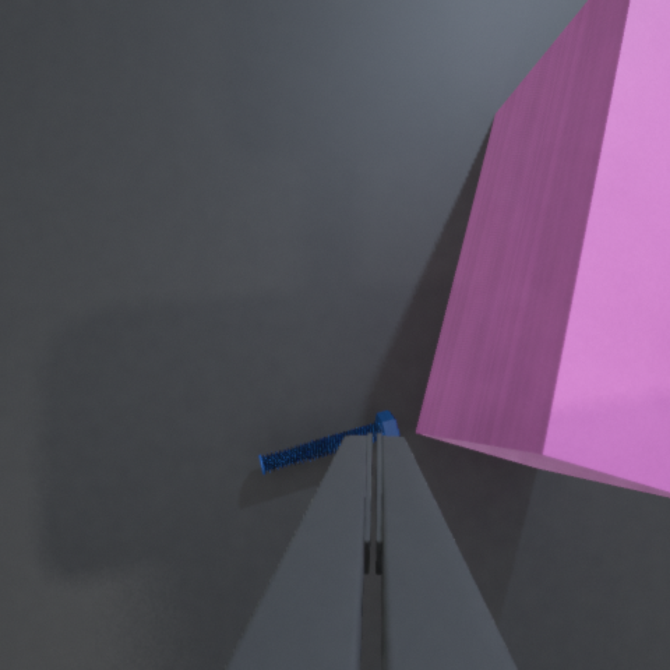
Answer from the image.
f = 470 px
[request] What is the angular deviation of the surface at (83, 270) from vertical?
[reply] 90 degrees
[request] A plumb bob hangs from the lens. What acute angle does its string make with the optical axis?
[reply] 12 degrees
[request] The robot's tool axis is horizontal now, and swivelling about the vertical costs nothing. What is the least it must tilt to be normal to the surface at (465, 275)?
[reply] 0 degrees
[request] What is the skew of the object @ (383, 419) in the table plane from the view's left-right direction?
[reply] 14 degrees
